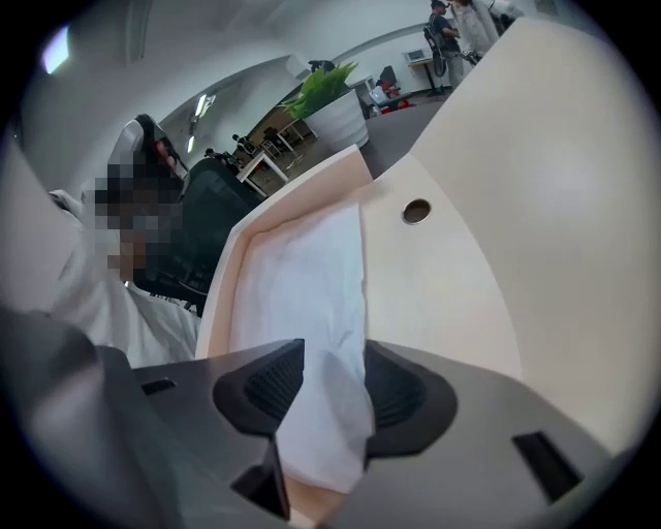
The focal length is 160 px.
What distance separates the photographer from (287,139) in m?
4.141

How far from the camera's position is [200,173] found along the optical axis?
1.255 ft

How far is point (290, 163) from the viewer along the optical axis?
3398 millimetres

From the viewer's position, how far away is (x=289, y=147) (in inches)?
156.50
